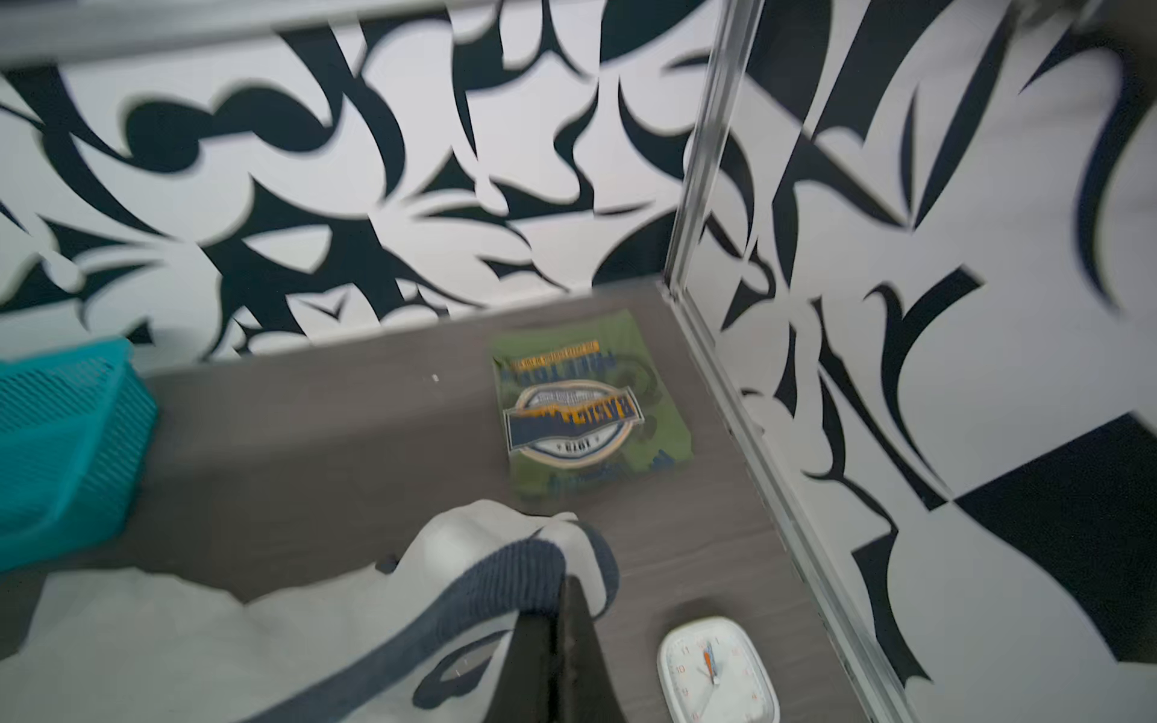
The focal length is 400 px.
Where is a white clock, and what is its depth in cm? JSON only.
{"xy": [713, 673], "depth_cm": 36.7}
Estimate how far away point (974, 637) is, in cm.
33.5
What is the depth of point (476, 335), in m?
0.656
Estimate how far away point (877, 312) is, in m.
0.369
